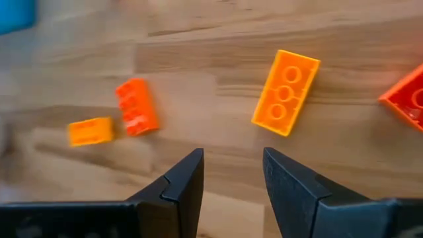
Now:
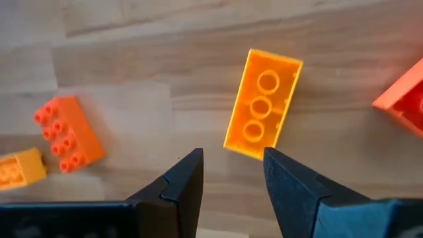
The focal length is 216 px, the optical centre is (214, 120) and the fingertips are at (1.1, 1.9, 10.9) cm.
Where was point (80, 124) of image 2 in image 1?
[145, 101]
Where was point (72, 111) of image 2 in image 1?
[141, 91]
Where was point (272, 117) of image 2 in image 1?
[292, 101]
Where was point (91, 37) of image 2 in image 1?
[164, 37]
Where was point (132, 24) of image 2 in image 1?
[195, 30]
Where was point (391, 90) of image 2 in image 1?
[392, 88]
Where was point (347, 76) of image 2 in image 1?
[359, 77]
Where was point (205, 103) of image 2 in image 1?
[242, 91]
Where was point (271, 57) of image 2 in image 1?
[295, 56]
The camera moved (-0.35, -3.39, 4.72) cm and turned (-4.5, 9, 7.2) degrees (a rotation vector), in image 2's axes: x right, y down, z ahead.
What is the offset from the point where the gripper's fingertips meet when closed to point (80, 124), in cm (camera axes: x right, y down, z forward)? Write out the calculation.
Same point in image 1: (145, 101)
Lens distortion: small
Corrected for the turn = (145, 101) rotated by (4.5, -9, -7.2) degrees = (101, 94)
Parallax in y = 94 − 124 = -30 px
Pixels from centre = 94 − 120 = -26 px
Depth = (focal length × move down − pixels from centre × move ahead) ÷ parallax = (216 × (-3.39) − (-26) × 4.72) ÷ (-30) = (-732.24 − (-122.72)) ÷ (-30) = -609.52 ÷ (-30) = 20.3 cm
Right of the camera ≈ -12.8 cm
Down from the camera ≈ 0.4 cm
From the fingertips = (right, down, depth) − fingertips = (-12.8, 0.4, 20.3) − (1.1, 1.9, 10.9) = (-13.9, -1.5, 9.4) cm
Between the fingers? no
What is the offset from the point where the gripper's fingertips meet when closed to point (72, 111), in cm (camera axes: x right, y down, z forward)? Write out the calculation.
Same point in image 1: (141, 91)
Lens distortion: small
Corrected for the turn = (141, 91) rotated by (4.5, -9, -7.2) degrees = (95, 83)
Parallax in y = 83 − 111 = -28 px
Pixels from centre = 83 − 120 = -37 px
Depth = (focal length × move down − pixels from centre × move ahead) ÷ parallax = (216 × (-3.39) − (-37) × 4.72) ÷ (-28) = (-732.24 − (-174.64)) ÷ (-28) = -557.6 ÷ (-28) = 19.9 cm
Right of the camera ≈ -13.3 cm
Down from the camera ≈ -0.8 cm
From the fingertips = (right, down, depth) − fingertips = (-13.3, -0.8, 19.9) − (1.1, 1.9, 10.9) = (-14.4, -2.7, 9.0) cm
Between the fingers? no
